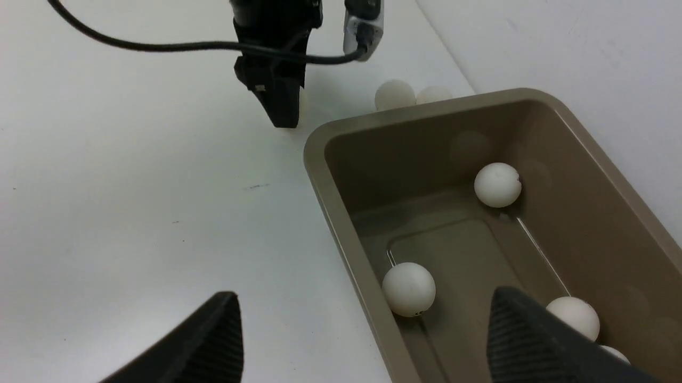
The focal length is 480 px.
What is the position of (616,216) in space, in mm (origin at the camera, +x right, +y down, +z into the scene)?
(197, 12, 361)

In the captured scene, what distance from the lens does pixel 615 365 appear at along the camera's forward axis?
8.1 cm

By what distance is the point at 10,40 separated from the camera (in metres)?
0.469

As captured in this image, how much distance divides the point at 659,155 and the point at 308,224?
0.271 meters

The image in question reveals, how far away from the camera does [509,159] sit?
1.461 feet

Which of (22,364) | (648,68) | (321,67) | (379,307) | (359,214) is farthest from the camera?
(321,67)

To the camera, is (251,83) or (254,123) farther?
(254,123)

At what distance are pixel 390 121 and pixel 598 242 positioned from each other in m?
0.189

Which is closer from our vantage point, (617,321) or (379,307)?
(379,307)

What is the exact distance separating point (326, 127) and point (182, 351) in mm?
275

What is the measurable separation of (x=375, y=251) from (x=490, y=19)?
0.272m

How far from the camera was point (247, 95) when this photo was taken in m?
0.475

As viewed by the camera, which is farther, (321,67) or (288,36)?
(321,67)

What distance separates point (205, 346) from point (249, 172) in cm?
34.0

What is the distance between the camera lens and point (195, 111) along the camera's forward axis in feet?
1.485

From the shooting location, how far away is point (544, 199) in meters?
0.421

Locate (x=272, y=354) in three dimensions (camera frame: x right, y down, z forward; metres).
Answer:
(-0.055, 0.107, 0.338)

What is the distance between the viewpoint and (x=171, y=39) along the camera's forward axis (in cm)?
50.5

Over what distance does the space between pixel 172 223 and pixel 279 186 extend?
9.3 centimetres

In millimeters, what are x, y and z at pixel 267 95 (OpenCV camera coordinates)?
(-67, -83, 384)

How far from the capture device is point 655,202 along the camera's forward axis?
36.7 cm

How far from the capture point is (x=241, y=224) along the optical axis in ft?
1.284

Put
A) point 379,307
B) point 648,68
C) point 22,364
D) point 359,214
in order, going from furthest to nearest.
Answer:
point 359,214 > point 648,68 > point 22,364 > point 379,307
